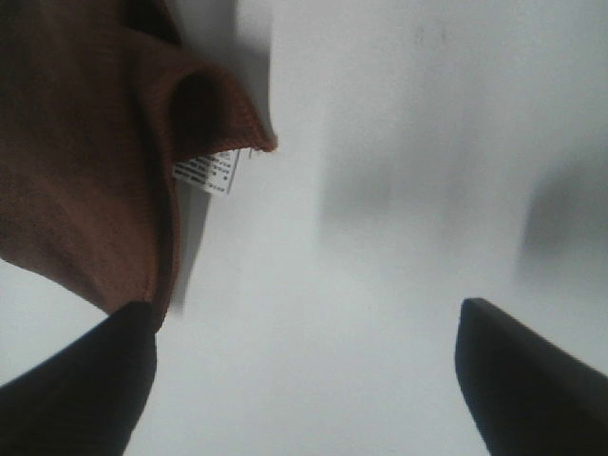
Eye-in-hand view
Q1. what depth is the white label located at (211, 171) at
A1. 0.186 m

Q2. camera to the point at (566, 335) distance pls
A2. 0.147 m

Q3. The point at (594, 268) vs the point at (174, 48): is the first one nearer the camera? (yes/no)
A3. yes

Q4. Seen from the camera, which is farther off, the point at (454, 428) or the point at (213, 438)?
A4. the point at (213, 438)

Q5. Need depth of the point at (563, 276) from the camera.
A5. 0.143 m

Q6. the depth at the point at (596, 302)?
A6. 0.141 m

